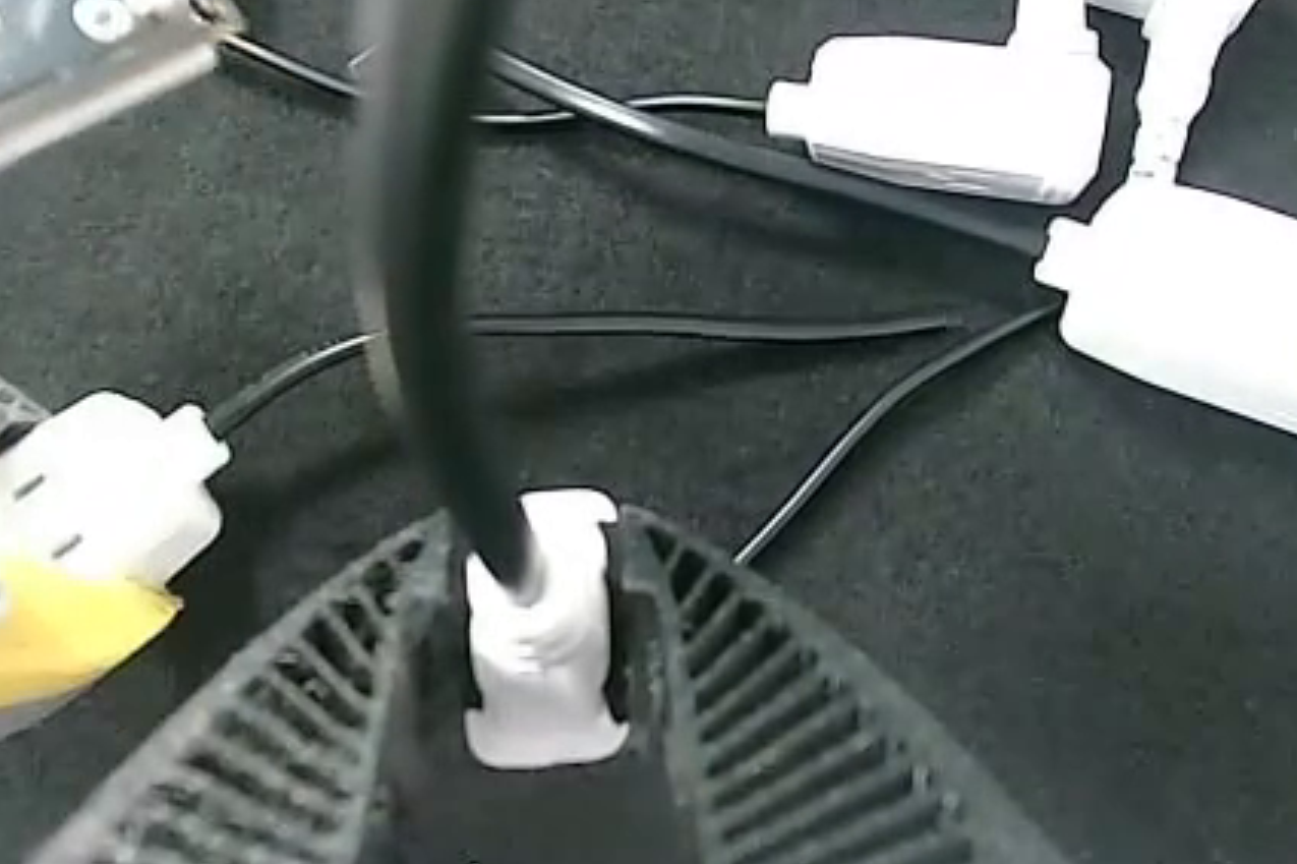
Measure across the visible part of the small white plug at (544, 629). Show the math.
Actual size ≈ 1.3 cm
Opposite edges: (467, 633), (610, 626)
Size in the image = √((610 − 467)² + (633 − 626)²) = 143 px
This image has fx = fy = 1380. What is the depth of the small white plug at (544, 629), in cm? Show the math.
Distance = focal length × actual size ÷ size in the image = 1380 × 1.3 ÷ 143 = 12.5 cm
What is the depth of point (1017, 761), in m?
0.216
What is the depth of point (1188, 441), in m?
0.233
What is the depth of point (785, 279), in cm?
24.8
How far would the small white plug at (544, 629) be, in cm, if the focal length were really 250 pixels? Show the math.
Distance = focal length × actual size ÷ size in the image = 250 × 1.3 ÷ 143 = 2.3 cm
